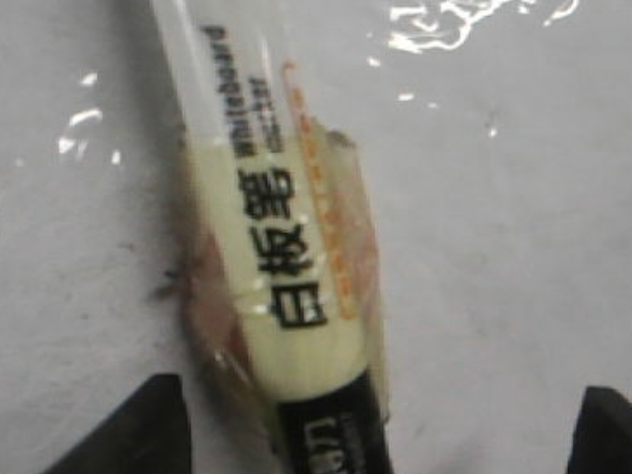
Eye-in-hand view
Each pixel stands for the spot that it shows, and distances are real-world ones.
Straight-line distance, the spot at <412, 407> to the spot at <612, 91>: 2.8 inches.
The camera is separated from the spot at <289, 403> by 4.3 inches.
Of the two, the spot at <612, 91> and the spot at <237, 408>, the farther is the spot at <612, 91>.
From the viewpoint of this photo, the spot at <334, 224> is 4.3 inches away.
